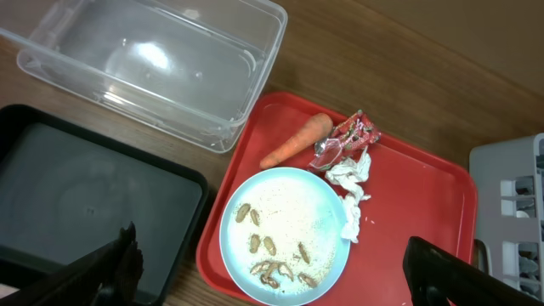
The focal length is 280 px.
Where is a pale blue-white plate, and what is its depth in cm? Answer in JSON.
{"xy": [261, 177], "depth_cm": 39.3}
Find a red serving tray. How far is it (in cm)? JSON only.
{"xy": [420, 187], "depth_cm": 46.1}
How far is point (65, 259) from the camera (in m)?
0.33
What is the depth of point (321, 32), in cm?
50.2
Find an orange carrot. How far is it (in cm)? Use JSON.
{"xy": [316, 128], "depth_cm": 41.2}
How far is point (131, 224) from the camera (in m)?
0.35
